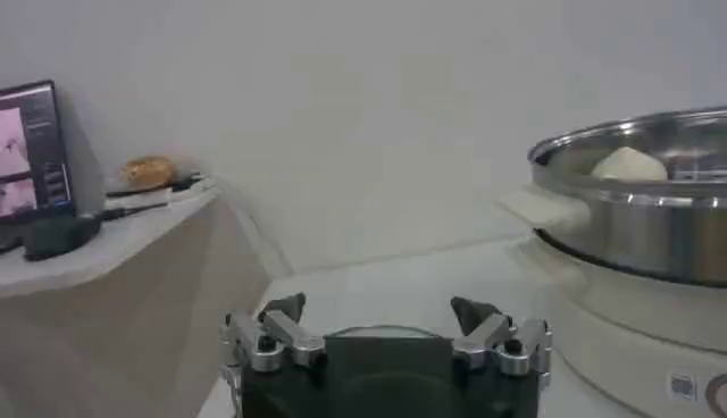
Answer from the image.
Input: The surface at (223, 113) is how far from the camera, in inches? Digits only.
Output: 27.7
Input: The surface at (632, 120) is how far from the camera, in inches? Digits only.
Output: 18.0
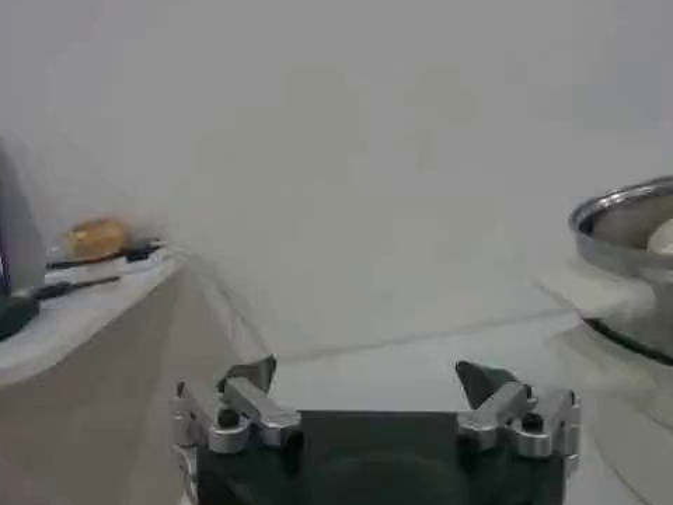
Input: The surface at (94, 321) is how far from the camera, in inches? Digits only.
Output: 20.2
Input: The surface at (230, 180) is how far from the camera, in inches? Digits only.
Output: 28.2
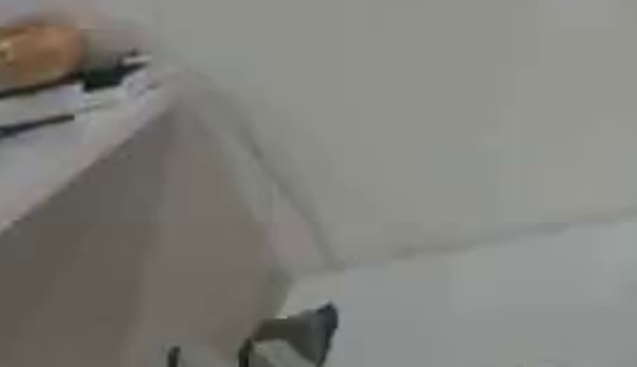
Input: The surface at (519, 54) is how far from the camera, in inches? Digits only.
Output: 26.7
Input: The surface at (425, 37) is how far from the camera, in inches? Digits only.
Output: 27.5
